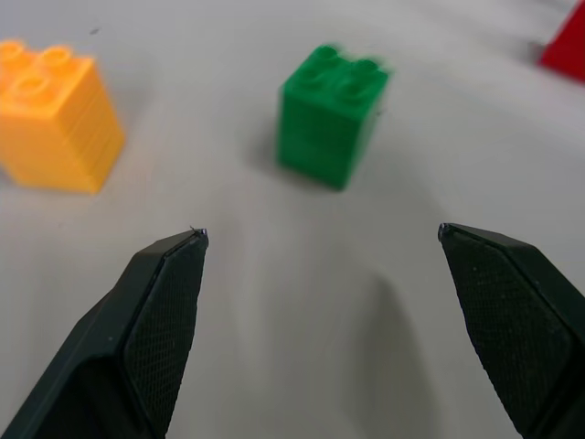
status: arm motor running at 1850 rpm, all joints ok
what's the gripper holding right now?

nothing, it's empty

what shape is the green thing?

it's a roughly cube-shaped block with round studs on top.

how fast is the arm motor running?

the arm motor is running at 1850 rpm.

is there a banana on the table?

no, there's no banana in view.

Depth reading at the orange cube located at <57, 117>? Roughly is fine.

11 cm

